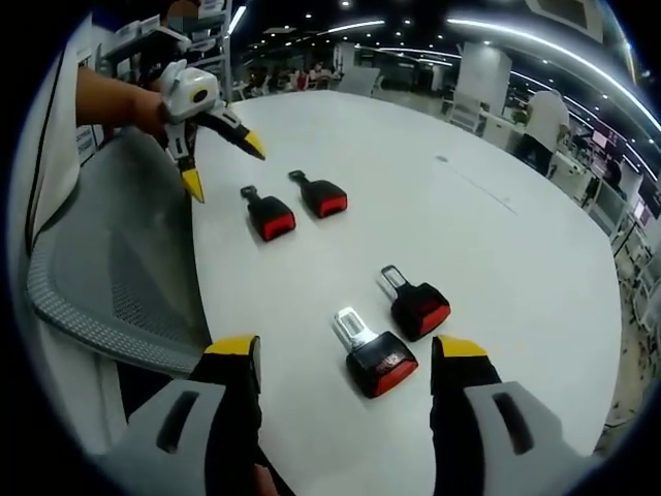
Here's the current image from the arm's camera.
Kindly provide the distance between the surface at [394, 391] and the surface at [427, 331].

6.9 centimeters.

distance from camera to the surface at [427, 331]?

19.8 centimeters.

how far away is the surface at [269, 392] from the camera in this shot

16.3 centimeters.

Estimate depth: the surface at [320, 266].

27.4 centimeters.

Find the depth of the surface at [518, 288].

25.9 centimeters.

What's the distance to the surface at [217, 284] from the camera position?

24.0 centimeters.

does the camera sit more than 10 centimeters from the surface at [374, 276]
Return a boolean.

True

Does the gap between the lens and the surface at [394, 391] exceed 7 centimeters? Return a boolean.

True

